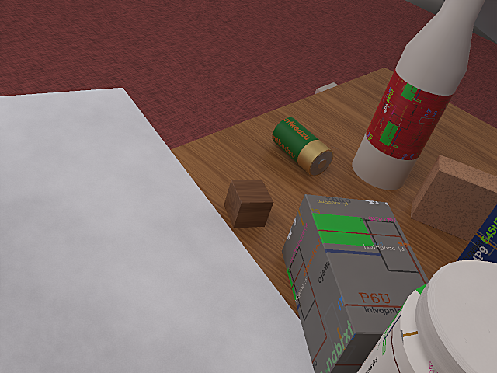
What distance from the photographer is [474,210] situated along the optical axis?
487 millimetres

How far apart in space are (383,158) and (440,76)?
0.10 metres

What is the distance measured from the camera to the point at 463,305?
20.6 centimetres

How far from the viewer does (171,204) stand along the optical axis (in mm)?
440

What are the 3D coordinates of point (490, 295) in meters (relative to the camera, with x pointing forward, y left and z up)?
(0.214, -0.100, -0.045)

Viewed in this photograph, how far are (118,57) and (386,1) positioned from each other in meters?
2.84

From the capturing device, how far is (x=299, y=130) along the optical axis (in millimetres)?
528

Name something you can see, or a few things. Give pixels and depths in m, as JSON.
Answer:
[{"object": "battery", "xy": [302, 146], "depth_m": 0.518}]

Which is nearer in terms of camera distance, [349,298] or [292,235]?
[349,298]

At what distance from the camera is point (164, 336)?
0.34 metres

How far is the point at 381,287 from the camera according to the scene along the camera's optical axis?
1.091 ft

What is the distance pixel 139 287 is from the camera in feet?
1.20

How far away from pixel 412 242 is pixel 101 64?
211.3cm

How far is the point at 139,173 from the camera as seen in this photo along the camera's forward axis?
46.2 cm

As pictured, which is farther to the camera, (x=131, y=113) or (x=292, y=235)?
(x=131, y=113)

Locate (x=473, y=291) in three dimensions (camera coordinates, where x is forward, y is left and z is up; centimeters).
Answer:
(21.4, -9.3, -4.3)

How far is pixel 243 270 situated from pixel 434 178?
0.683 ft

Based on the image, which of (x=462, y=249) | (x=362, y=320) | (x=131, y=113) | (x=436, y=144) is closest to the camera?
(x=362, y=320)
